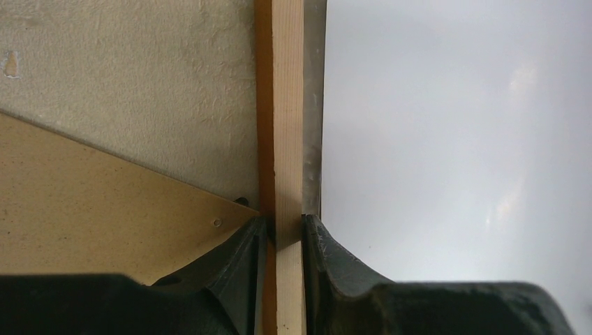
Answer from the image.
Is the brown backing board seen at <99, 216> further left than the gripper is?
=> Yes.
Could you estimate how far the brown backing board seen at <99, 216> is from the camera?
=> That's 12.5 cm.
